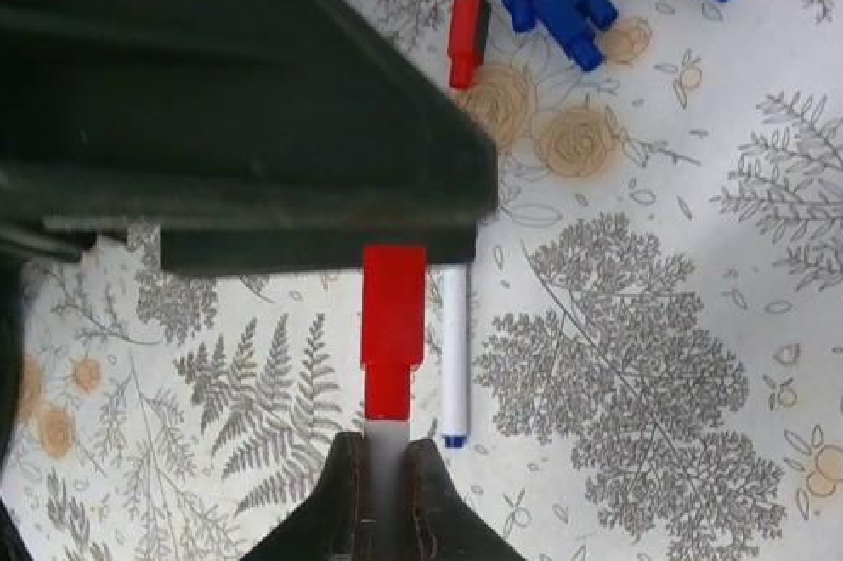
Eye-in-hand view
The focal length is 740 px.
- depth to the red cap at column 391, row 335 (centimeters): 14
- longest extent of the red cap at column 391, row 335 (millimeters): 33
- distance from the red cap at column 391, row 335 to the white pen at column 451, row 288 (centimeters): 15
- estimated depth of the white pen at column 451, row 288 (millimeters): 286
